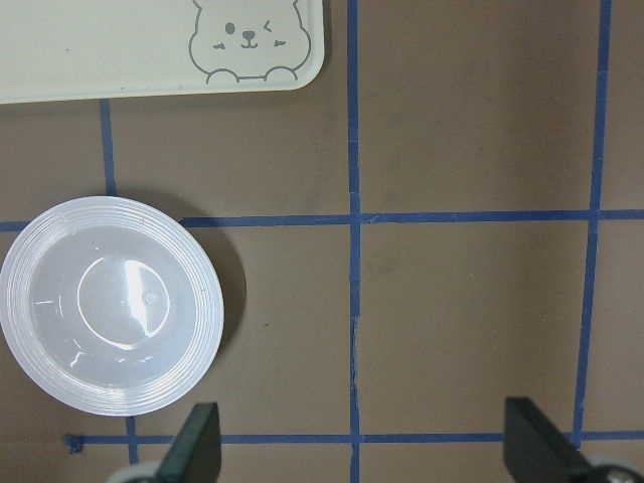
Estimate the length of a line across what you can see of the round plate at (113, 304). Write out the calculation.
True size ≈ 22.2 cm
Edges: (111, 197), (111, 415)
Size in the image = 415 − 197 = 218 px
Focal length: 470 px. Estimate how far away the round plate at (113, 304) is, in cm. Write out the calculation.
Depth = focal length × true size ÷ size in the image = 470 × 22.2 ÷ 218 = 47.9 cm
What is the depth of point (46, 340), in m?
0.475
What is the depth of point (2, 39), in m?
0.452
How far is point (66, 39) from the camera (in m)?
0.451
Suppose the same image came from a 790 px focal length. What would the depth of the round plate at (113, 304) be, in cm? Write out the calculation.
Depth = focal length × true size ÷ size in the image = 790 × 22.2 ÷ 218 = 80.4 cm
